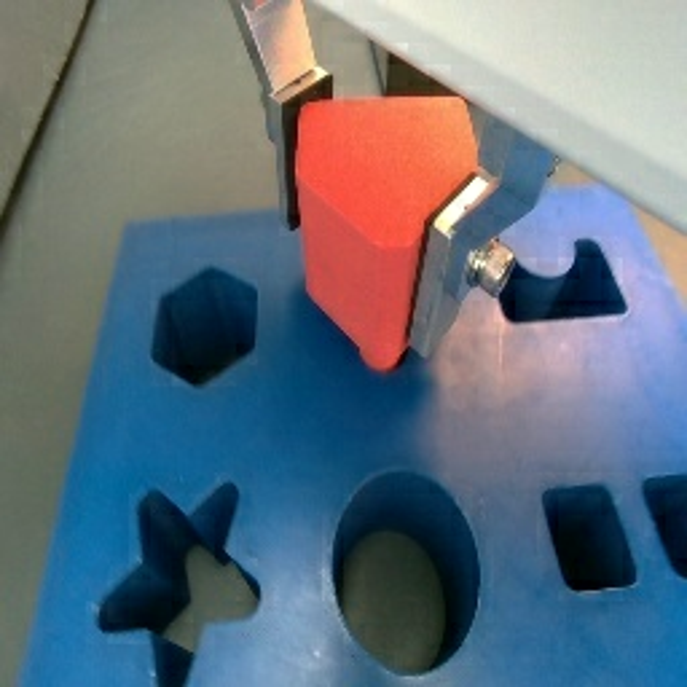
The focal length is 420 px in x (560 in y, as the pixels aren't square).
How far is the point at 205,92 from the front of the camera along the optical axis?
31.6 centimetres

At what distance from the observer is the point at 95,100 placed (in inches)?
12.33

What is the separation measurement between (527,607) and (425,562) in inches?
2.11

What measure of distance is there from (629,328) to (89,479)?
0.646ft

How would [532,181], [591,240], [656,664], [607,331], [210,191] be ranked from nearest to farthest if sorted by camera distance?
1. [532,181]
2. [656,664]
3. [607,331]
4. [591,240]
5. [210,191]

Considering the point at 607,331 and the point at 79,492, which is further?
the point at 607,331

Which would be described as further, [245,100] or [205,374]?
[245,100]

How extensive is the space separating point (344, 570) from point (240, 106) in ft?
0.837

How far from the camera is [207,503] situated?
0.438 ft

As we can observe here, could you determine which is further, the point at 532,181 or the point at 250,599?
the point at 250,599

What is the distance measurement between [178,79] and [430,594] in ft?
1.059

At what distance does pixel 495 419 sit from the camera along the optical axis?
14.3 centimetres

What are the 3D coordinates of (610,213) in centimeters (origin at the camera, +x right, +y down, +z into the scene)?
(12.3, -4.5, 18.6)

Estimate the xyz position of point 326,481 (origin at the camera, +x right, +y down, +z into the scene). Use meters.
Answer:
(-0.003, 0.032, 0.134)

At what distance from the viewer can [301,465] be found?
0.137 m

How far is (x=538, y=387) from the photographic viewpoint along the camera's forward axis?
149 mm

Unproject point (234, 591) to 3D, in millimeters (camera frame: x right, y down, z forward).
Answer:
(-39, 72, 163)

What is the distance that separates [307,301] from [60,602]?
4.20 inches

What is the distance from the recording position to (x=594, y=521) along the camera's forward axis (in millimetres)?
139

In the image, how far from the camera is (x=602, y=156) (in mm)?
61

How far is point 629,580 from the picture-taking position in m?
0.125

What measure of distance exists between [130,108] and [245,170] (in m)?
0.108

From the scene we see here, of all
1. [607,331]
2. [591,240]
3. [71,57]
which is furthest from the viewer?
[71,57]
